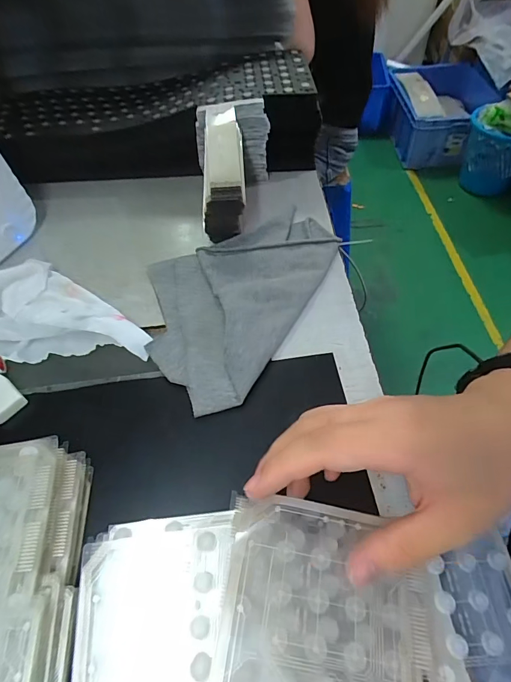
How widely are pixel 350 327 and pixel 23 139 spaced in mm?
411

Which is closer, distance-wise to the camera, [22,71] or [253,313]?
[253,313]

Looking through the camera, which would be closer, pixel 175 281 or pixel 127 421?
pixel 127 421

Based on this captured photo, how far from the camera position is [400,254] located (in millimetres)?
1704

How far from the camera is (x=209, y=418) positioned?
0.942 feet

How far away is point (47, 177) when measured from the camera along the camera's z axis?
467 millimetres

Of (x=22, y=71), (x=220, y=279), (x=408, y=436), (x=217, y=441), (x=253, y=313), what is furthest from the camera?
(x=22, y=71)

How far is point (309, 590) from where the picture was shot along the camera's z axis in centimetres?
19.8

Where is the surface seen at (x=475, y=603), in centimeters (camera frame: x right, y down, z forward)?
(12.2, 14.5, 21.8)

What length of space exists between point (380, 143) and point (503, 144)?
2.261 ft

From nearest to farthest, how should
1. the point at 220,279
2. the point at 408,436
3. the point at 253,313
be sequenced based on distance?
the point at 408,436, the point at 253,313, the point at 220,279

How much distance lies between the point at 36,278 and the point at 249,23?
432 millimetres

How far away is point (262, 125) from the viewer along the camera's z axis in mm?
409

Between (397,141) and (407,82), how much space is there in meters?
0.367

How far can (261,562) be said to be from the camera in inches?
7.97

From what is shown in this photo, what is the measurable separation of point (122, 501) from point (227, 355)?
123mm

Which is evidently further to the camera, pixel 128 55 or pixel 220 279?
pixel 128 55

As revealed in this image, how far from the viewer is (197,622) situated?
0.196 m

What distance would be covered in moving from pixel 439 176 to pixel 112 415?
217.4cm

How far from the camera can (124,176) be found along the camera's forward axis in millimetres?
474

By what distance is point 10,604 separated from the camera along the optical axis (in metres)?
0.200

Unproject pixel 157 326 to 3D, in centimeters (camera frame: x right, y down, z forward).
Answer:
(-8.6, -1.3, 34.7)

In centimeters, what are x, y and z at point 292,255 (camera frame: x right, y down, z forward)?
(3.5, -8.0, 37.2)
